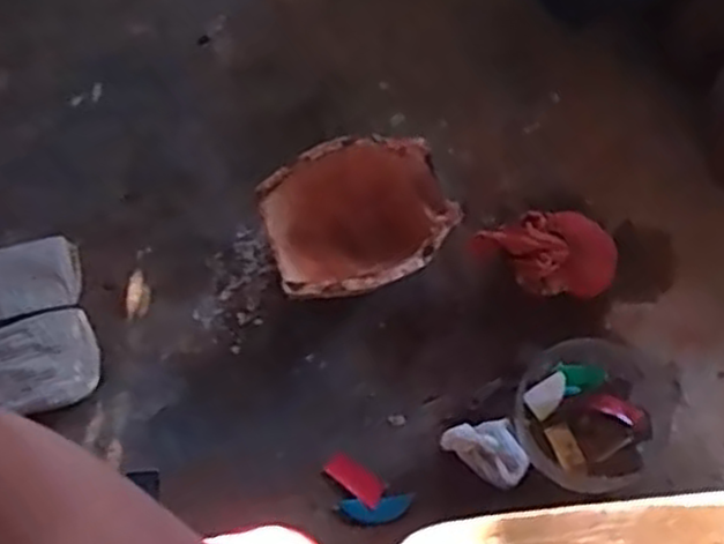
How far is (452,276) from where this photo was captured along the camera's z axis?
150.8 cm

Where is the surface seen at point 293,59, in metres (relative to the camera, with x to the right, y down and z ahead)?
(-0.134, -0.417, 1.694)

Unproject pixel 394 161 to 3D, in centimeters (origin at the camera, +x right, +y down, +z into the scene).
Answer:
(5.7, -19.7, 153.3)

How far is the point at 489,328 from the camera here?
4.973 ft

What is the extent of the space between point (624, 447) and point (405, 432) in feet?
1.163

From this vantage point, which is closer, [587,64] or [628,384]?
[628,384]

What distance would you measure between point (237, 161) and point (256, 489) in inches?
24.56

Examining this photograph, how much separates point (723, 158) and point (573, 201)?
0.875 ft

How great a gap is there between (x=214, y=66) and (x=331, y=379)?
0.681 metres

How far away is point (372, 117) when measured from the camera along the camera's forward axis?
5.580ft

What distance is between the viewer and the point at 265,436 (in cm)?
147.2

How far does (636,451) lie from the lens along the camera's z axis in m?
1.396

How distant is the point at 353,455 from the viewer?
1.456 metres

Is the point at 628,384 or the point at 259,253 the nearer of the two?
the point at 628,384

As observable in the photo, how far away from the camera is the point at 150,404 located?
150.0 cm

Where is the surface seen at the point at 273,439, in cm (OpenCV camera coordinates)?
(-15.2, 28.5, 146.9)

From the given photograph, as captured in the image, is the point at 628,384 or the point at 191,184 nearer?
the point at 628,384

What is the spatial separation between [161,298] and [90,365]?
17.1cm

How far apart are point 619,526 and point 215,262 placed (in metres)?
0.983

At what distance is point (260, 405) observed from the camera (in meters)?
1.494

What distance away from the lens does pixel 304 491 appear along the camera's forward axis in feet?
4.674
